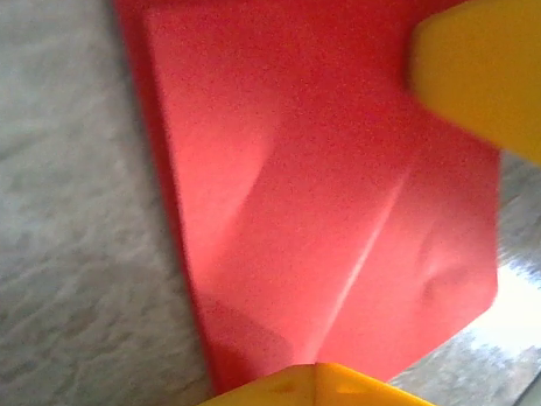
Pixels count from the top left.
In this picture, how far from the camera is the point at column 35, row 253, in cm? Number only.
6.5

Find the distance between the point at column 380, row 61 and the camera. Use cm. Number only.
8.9

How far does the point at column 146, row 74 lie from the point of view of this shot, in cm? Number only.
6.6

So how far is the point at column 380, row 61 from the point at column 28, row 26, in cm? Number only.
6.0

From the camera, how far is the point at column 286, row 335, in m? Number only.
0.091

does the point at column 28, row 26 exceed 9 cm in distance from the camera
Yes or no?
No

